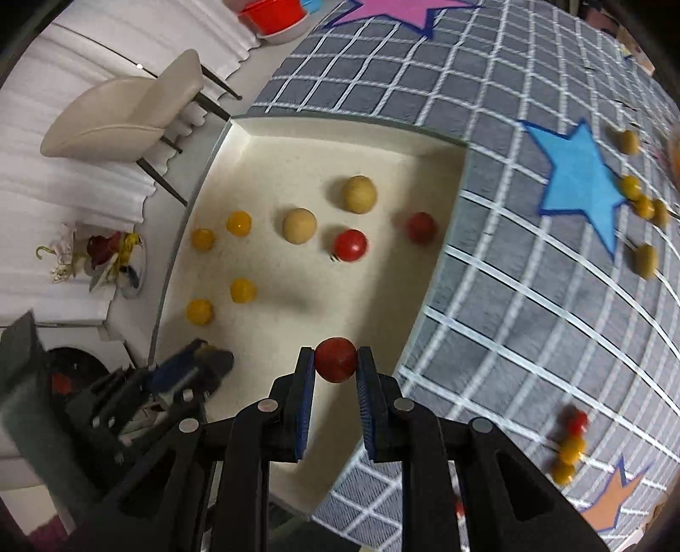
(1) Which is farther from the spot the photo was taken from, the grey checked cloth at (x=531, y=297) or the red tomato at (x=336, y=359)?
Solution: grey checked cloth
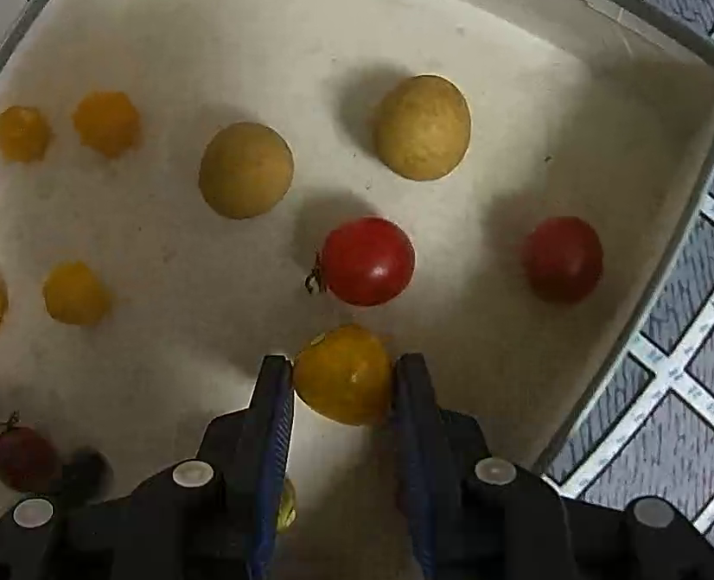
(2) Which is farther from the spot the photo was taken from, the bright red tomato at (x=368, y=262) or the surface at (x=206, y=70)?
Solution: surface at (x=206, y=70)
